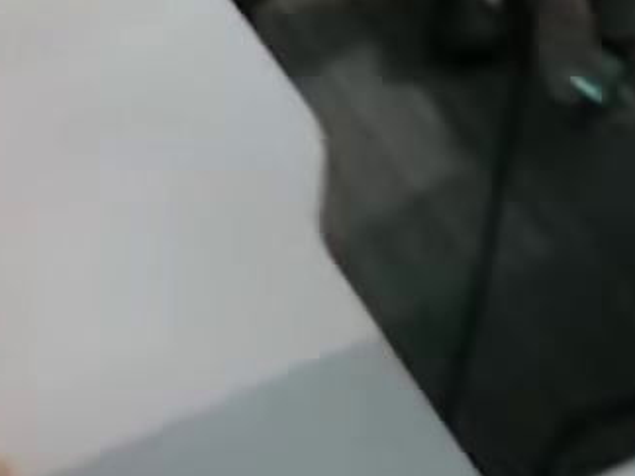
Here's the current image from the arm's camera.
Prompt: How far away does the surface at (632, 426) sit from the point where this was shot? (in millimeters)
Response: About 1402 millimeters

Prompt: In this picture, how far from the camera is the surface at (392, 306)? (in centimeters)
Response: About 149.6 centimeters

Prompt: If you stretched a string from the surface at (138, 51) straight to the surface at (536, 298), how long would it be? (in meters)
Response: About 1.072 meters

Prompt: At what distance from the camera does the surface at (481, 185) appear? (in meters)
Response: About 1.619 meters

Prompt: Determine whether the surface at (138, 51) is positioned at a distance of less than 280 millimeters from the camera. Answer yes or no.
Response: No

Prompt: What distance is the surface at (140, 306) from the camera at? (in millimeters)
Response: About 410 millimeters

